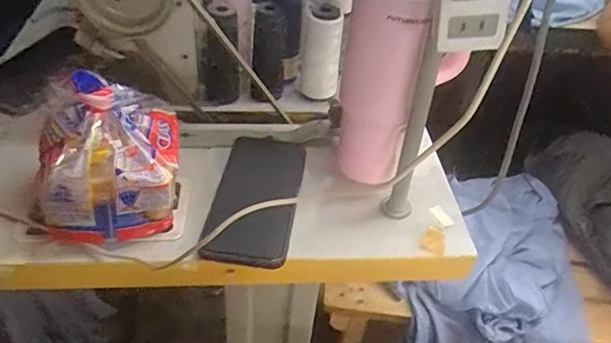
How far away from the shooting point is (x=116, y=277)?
46.7cm

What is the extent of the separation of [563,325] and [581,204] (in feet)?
0.706

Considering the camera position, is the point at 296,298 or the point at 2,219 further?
the point at 296,298

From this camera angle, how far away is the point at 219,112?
24.98 inches

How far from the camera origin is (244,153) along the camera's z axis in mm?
564

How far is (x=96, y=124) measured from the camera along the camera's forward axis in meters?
0.436

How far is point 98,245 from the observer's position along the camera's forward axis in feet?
1.495

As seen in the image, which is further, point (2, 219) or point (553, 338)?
point (553, 338)

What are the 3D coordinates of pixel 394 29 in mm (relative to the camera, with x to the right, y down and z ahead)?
(73, -118, 431)

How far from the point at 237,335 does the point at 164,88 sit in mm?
316

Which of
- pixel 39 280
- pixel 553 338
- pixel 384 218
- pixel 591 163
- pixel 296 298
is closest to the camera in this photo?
pixel 39 280

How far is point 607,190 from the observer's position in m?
0.836

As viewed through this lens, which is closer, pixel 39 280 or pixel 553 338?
pixel 39 280

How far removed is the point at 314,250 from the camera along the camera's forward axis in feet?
1.594

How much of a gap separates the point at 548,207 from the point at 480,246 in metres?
0.232

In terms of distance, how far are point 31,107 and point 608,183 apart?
2.764ft

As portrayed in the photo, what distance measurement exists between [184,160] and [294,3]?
8.67 inches

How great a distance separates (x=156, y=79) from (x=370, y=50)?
0.284 m

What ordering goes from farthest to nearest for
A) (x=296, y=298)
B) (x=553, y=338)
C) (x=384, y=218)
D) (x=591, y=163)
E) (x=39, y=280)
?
1. (x=591, y=163)
2. (x=553, y=338)
3. (x=296, y=298)
4. (x=384, y=218)
5. (x=39, y=280)

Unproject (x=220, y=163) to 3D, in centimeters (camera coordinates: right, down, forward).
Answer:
(-9.0, -0.8, 54.8)

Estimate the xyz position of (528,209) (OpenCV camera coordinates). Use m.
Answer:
(0.374, 0.064, 0.877)

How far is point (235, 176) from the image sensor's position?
0.532 metres

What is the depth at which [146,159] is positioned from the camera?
445mm
